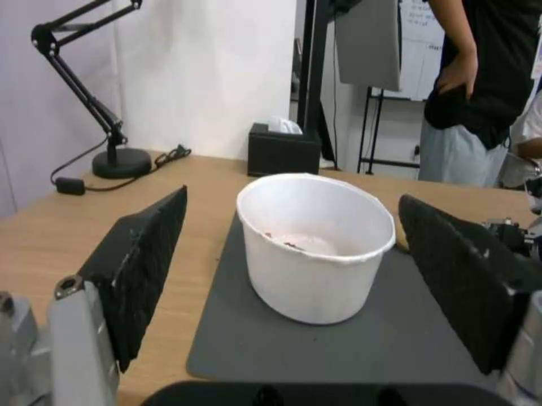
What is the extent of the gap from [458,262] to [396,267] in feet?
1.33

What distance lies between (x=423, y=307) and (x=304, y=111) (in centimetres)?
77.4

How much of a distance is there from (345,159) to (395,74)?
4.324ft

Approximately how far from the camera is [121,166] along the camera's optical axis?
0.67 meters

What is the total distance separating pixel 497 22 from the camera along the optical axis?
0.97 metres

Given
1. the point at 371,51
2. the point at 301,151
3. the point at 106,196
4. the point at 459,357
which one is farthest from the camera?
the point at 371,51

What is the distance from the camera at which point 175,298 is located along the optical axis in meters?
0.38

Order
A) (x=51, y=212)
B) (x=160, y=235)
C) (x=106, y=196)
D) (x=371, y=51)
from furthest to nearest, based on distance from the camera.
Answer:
(x=371, y=51), (x=106, y=196), (x=51, y=212), (x=160, y=235)

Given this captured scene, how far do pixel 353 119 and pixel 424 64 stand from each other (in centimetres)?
72.0

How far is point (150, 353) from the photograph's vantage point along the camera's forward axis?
0.31m

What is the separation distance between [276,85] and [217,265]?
502 mm

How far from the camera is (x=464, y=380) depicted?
303 mm

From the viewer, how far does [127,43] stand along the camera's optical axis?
780 mm

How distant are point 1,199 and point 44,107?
0.28 m

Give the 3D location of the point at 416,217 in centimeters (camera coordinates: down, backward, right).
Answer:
(0.4, -11.3, 6.0)

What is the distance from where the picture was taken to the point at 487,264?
0.264 feet

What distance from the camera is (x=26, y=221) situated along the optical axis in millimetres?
497

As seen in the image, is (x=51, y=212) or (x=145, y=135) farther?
(x=145, y=135)

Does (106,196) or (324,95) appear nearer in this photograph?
(106,196)

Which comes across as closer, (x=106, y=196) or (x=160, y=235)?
(x=160, y=235)

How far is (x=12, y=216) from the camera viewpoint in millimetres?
502

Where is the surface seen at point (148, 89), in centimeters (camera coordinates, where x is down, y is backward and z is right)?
(-25.5, -81.4, -36.4)

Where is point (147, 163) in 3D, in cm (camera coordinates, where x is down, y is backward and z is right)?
(-7.9, -70.8, -32.0)
